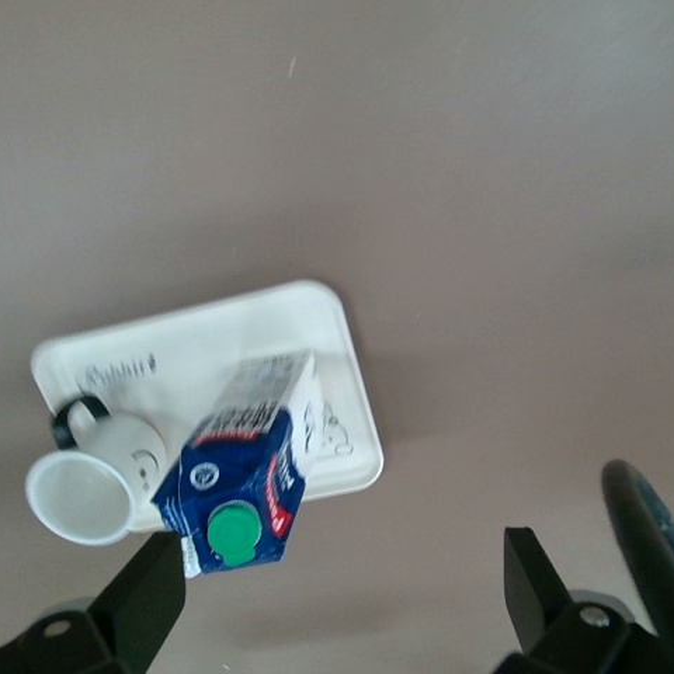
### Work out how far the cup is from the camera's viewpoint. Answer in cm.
50.4

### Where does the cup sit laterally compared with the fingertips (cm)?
25.9 left

